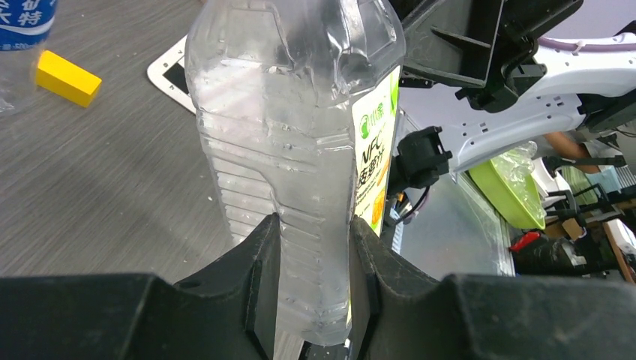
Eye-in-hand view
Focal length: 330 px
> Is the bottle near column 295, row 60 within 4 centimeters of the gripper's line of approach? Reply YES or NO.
NO.
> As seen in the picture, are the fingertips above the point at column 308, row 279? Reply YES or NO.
YES.
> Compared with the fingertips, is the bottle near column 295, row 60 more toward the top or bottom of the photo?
Top.
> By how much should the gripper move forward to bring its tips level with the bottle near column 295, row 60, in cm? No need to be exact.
Around 3 centimeters.
